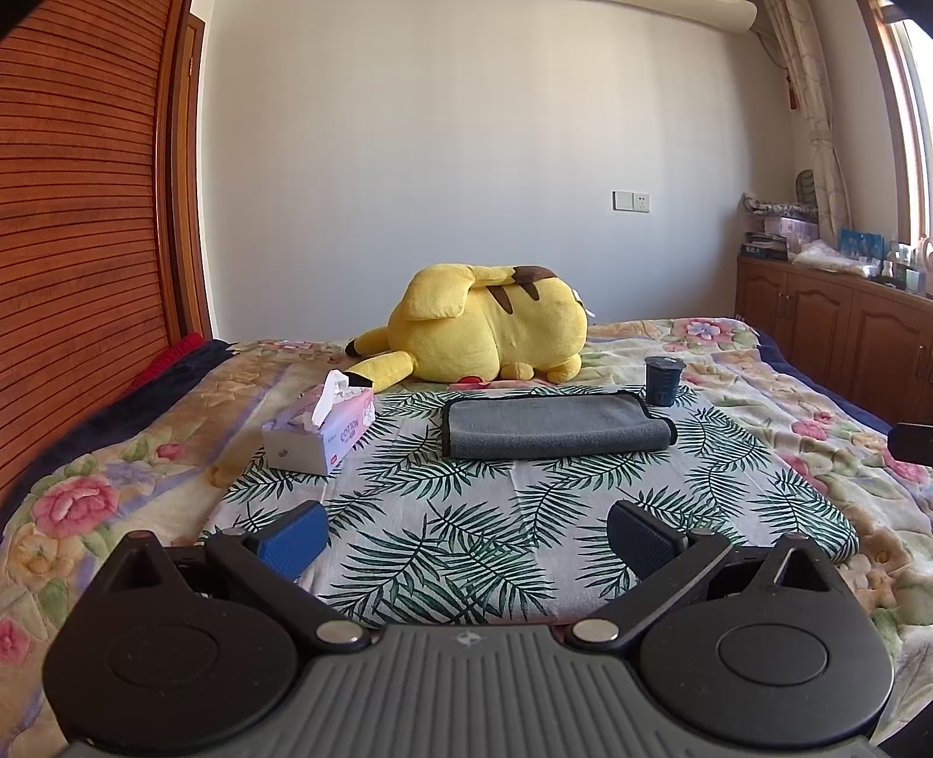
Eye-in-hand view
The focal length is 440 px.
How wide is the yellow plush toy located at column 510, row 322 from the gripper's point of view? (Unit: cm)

21.5 centimetres.

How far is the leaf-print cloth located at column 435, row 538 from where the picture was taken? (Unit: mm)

378 millimetres.

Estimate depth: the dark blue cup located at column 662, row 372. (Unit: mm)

627 millimetres.

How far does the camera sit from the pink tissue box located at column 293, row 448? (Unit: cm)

47.2 centimetres.

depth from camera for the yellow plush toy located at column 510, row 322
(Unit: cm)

80.9 centimetres.

